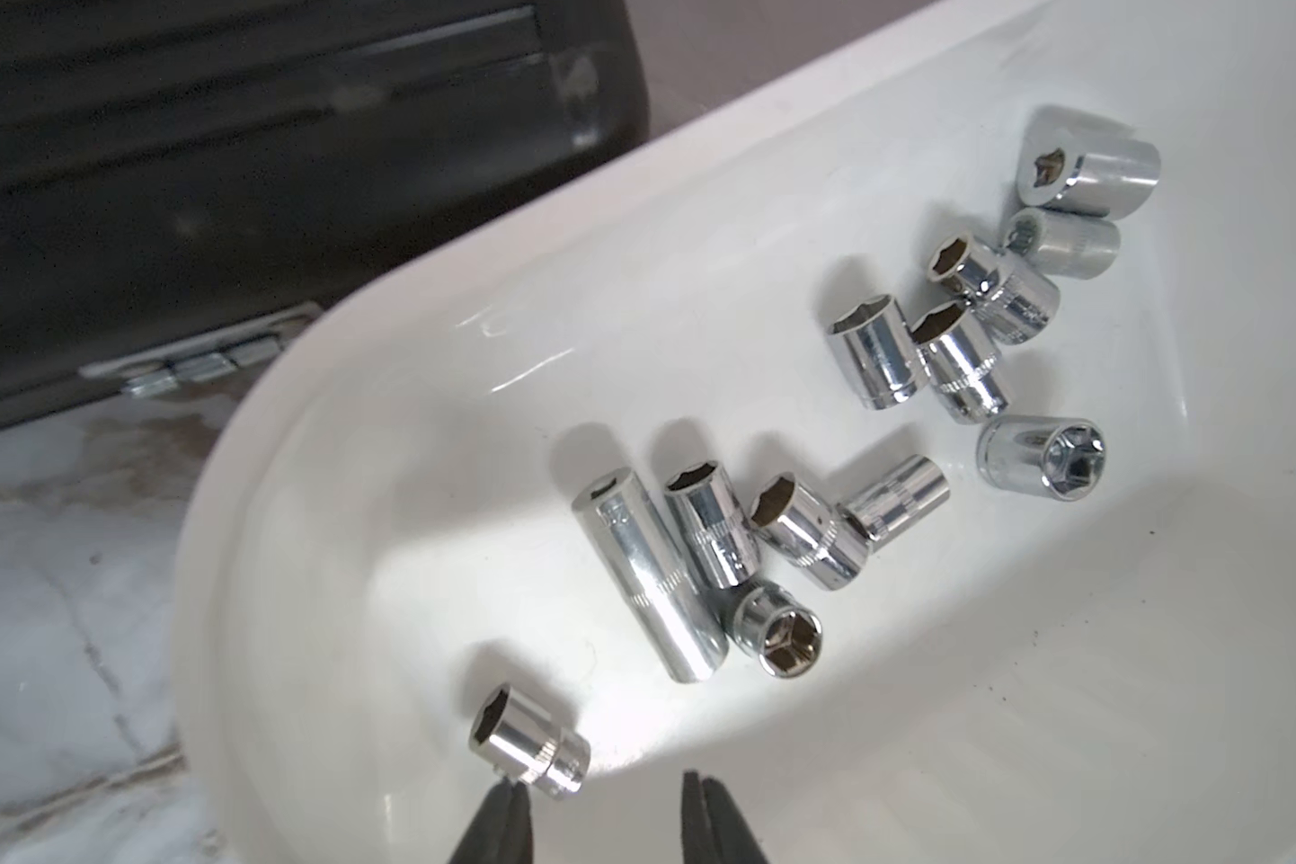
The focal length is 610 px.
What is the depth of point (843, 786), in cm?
16.5
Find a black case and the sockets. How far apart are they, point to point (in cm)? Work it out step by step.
Black case: pixel (132, 94), depth ~ 6.5 cm
Sockets: pixel (700, 529), depth ~ 13.9 cm
Gap across the image ~ 8.8 cm
Depth gap = 13.9 - 6.5 = 7.4 cm
Straight-line distance = sqrt(gap across the image**2 + depth gap**2) = sqrt(8.8**2 + 7.4**2) = 11.5 cm
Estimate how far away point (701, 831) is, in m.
0.081
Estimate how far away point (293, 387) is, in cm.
6.8
